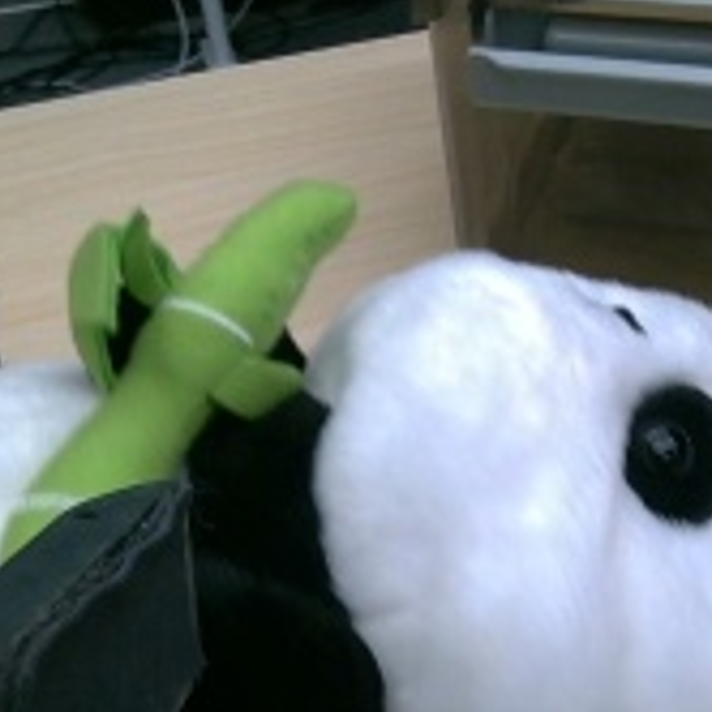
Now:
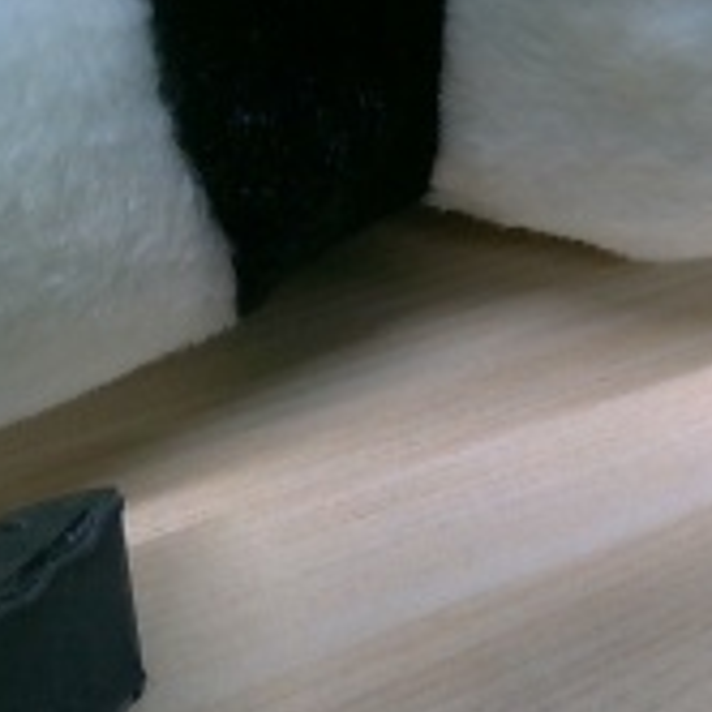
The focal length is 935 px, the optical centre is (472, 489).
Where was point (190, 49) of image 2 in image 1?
out of view
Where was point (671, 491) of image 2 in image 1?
out of view
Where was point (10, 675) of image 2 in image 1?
on the gripper
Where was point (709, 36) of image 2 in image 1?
out of view
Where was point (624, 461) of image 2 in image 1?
out of view
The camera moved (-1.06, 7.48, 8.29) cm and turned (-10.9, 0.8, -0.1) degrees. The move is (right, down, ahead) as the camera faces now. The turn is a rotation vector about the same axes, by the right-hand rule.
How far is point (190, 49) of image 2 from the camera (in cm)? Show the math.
Same point in image 1: out of view, so can't triangulate
Depth ≈ 6.9 cm
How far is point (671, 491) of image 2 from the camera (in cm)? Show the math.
Same point in image 1: out of view, so can't triangulate
Depth ≈ 11.4 cm
